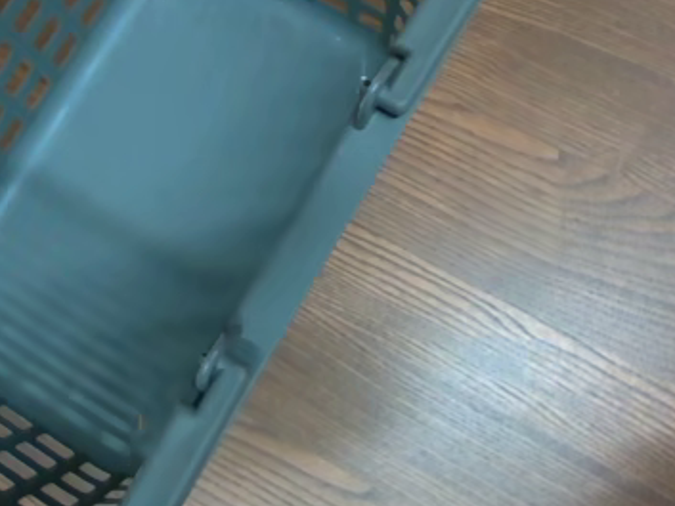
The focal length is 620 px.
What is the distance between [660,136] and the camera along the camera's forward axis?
0.47 meters

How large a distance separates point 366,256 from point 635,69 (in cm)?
25.1

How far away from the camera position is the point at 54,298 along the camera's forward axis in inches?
17.75

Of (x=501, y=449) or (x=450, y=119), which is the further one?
(x=450, y=119)

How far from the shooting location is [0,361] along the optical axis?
446 mm

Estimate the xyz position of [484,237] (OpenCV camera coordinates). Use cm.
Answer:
(10.8, -1.1, 46.3)

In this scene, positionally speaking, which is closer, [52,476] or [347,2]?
[52,476]

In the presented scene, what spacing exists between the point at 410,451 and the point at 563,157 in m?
0.24

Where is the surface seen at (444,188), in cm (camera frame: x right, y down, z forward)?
(8.0, -4.9, 47.0)

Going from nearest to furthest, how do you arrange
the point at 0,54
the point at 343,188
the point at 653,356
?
the point at 343,188 < the point at 0,54 < the point at 653,356

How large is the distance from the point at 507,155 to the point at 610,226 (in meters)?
0.09

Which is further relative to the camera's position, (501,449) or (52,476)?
(501,449)

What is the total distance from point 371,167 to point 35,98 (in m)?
0.36

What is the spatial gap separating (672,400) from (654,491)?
16.37 inches

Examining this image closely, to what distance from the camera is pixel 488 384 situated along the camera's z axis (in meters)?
0.45

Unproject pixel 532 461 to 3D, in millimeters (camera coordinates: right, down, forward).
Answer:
(136, 146, 437)

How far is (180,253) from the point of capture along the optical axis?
0.45 metres

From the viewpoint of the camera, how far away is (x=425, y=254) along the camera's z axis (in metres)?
0.46

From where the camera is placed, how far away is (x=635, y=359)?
0.45 meters

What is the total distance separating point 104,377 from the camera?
0.44m

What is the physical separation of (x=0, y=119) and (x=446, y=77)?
33.0cm

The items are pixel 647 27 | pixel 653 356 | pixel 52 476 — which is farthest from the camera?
pixel 647 27

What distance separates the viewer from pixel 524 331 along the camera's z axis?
45.1 cm
